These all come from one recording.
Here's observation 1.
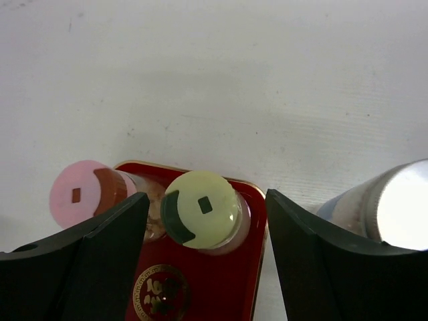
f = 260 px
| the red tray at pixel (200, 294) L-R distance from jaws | 0.8 cm to the left |
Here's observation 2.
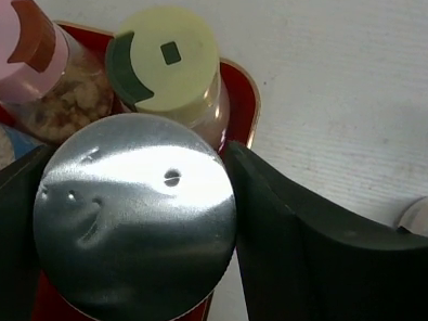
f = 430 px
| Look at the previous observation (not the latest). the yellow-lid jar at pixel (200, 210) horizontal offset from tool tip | 0.3 cm to the left |
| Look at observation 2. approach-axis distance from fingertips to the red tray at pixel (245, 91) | 9.1 cm |
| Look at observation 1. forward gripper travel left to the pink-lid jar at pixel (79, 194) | 1.1 cm |
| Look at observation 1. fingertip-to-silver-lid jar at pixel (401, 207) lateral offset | 8.2 cm to the right |
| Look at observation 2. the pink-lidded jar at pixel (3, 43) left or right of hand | left |
